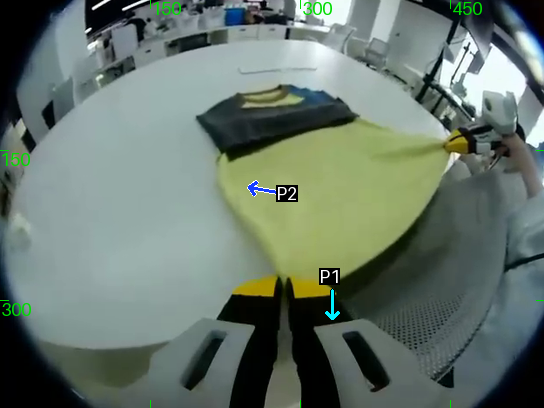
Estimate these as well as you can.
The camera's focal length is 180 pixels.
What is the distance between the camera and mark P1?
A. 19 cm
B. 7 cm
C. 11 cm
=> B. 7 cm
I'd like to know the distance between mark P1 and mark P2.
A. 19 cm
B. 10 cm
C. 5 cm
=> A. 19 cm
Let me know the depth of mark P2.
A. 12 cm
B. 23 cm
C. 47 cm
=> B. 23 cm
